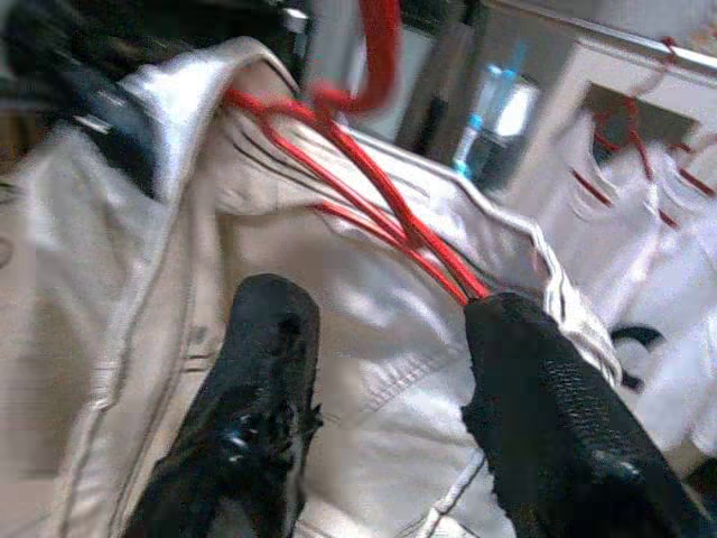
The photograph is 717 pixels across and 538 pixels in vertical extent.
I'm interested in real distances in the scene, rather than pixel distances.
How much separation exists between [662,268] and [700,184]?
0.115m

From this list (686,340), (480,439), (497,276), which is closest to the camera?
(480,439)

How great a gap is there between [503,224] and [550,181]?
0.622 meters

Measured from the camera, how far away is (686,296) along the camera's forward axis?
523 millimetres

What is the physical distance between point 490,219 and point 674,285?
1.667ft

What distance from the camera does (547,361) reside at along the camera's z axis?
7.0cm

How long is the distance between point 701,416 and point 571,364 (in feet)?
1.892

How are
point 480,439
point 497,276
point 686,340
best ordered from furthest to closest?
1. point 686,340
2. point 497,276
3. point 480,439

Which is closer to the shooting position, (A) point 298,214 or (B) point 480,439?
(B) point 480,439

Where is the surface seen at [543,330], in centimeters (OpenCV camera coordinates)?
(3.2, 1.1, 7.7)

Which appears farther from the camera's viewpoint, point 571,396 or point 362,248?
point 362,248

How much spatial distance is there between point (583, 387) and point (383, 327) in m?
0.138

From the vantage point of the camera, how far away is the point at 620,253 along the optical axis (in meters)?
0.537

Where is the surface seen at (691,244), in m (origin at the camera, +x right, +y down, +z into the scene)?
(0.396, -0.023, 0.524)

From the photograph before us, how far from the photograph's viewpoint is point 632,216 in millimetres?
530

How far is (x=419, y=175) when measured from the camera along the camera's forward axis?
0.175 m

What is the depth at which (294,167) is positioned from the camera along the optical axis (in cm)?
18.0

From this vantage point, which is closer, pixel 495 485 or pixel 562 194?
pixel 495 485

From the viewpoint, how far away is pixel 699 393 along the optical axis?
49.1 cm

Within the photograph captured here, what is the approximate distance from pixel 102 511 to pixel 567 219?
651 millimetres

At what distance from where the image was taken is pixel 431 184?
0.564ft

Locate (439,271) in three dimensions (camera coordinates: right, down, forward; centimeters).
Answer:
(3.0, 0.3, 16.2)

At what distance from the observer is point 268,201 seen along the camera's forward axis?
185mm
